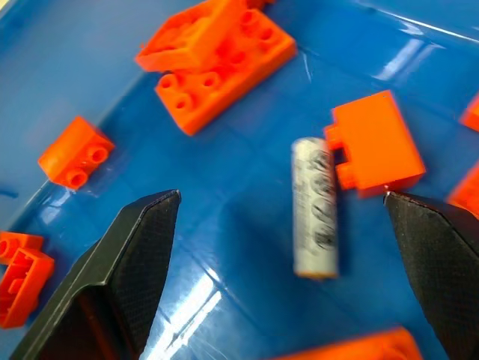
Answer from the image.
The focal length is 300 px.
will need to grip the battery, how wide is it 1.4 cm
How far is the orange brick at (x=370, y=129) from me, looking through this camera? 10.3 cm
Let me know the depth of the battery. 9.7 cm
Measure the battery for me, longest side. 5.0 cm
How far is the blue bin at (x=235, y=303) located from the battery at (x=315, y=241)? 3.9 cm
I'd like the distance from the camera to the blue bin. 11.0 cm
